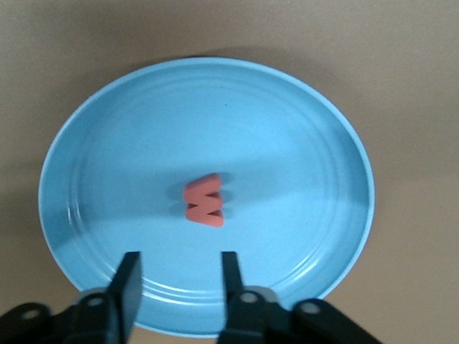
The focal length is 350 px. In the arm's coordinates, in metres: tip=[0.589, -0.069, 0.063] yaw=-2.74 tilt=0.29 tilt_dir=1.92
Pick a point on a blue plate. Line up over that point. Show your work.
Blue plate: pixel (291, 158)
Where the gripper would land: (186, 201)
Offset right in the image ≈ 0.064 m
Offset up in the image ≈ 0.026 m
Image right, in the arm's axes = (cos(yaw), sin(yaw)) = (cos(-2.74), sin(-2.74)) = (-0.920, -0.391)
Image up, in the arm's axes = (-sin(yaw), cos(yaw)) = (0.391, -0.920)
Move = offset right × image right + offset up × image up = 0.064 × (-0.920, -0.391) + 0.026 × (0.391, -0.920) = (-0.049, -0.049) m
New position = tip + move = (0.589, -0.069) + (-0.049, -0.049) = (0.540, -0.118) m
Distance to move = √((-0.049)² + (-0.049)²) = 0.069 m
Lined up before moving (within 0.02 m)? 0.069 ≥ 0.02, so no
